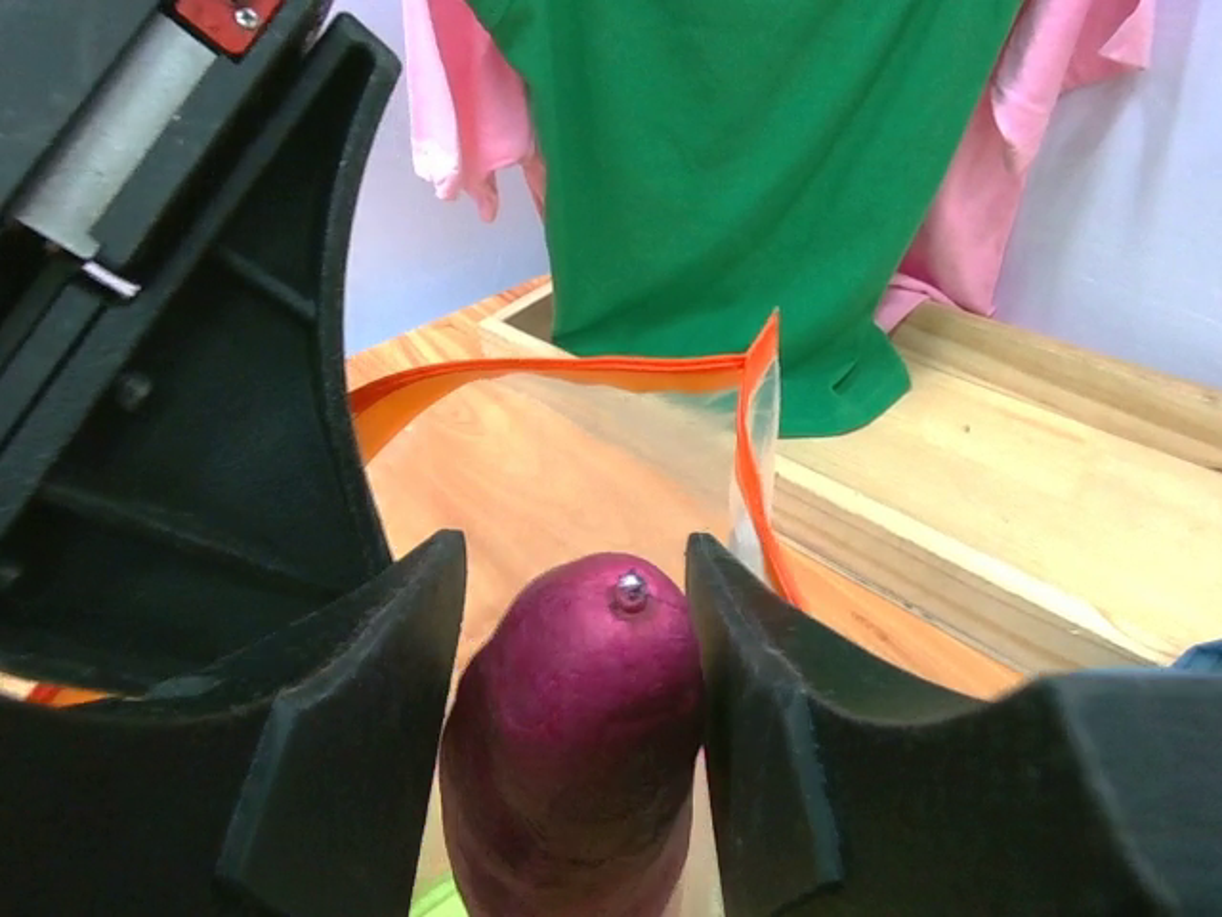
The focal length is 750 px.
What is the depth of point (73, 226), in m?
0.083
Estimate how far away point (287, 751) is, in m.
0.064
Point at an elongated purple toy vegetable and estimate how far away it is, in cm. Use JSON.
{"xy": [575, 747], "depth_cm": 9.8}
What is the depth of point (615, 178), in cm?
44.6
